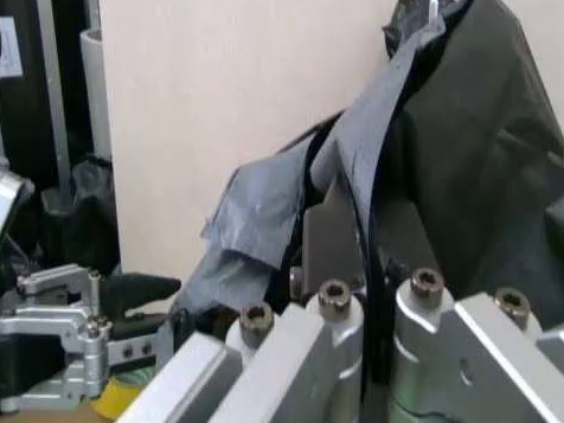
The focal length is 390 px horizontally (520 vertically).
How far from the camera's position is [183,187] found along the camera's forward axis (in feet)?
2.09

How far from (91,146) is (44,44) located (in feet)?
0.81

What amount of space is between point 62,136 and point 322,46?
3.124ft

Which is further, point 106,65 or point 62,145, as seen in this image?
point 62,145

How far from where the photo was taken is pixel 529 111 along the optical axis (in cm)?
13.8

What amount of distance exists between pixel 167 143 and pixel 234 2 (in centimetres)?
22.9

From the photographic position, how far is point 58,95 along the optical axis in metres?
1.08

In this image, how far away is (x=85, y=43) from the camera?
3.477ft

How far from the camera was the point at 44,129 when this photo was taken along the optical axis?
1.07m

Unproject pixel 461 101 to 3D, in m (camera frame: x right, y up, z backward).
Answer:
(0.067, 0.031, -0.137)

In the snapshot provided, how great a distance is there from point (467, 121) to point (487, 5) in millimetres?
41

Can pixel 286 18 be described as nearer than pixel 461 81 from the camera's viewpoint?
No

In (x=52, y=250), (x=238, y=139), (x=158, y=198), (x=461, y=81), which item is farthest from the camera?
(x=52, y=250)

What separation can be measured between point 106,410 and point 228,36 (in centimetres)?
54.8

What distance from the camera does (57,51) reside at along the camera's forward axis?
1061 mm

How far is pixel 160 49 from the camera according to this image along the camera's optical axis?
1.962ft

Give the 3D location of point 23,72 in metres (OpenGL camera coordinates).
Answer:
(-0.649, 0.263, -1.010)

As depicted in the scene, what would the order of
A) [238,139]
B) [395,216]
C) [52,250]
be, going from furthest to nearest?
[52,250] > [238,139] > [395,216]

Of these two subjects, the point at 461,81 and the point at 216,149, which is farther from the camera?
the point at 216,149

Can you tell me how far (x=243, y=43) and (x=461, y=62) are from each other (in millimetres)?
385

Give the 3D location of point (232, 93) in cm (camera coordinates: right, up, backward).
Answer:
(-6.4, 11.9, -51.9)

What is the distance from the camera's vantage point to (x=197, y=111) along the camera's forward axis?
575mm

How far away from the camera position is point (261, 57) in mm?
474
